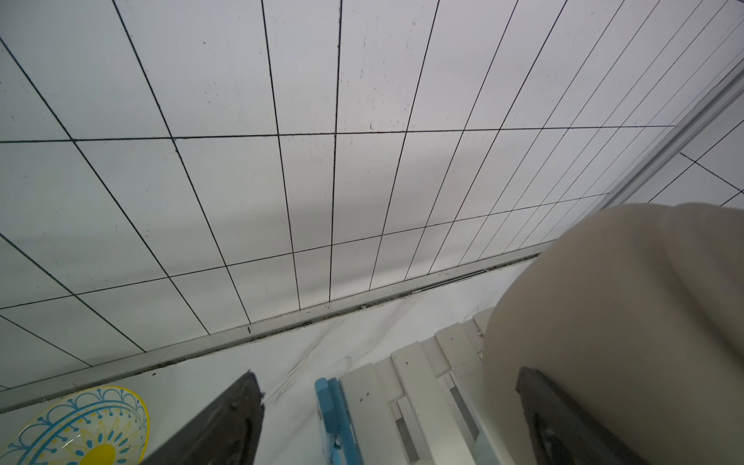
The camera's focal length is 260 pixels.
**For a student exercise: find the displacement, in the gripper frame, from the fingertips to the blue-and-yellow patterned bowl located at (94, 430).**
Left by 32.4 cm, then down by 22.6 cm, then forward by 10.5 cm

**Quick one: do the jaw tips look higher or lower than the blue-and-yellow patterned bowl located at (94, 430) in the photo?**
Higher

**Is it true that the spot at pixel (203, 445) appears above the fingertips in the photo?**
No

